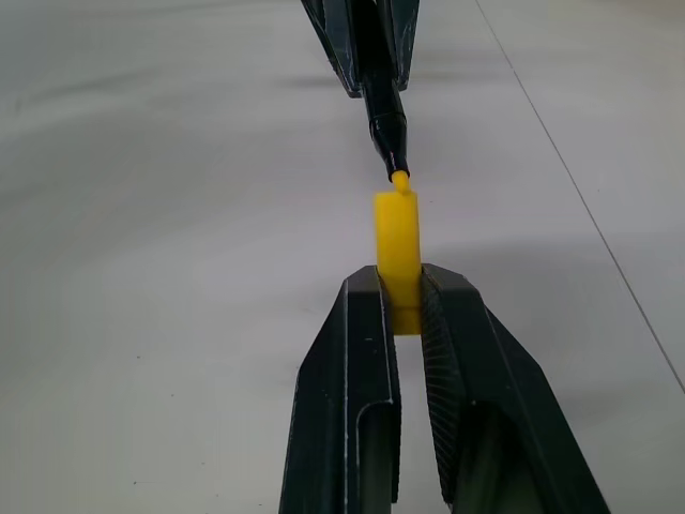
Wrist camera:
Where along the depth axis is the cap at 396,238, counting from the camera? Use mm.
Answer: 92 millimeters.
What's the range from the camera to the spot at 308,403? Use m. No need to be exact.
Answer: 0.06 meters.
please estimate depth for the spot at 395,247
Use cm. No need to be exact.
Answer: 9 centimeters.
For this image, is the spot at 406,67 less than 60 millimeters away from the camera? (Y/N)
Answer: N.
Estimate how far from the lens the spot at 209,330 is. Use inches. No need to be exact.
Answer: 8 inches.
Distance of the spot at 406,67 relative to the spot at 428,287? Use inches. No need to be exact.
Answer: 3 inches.
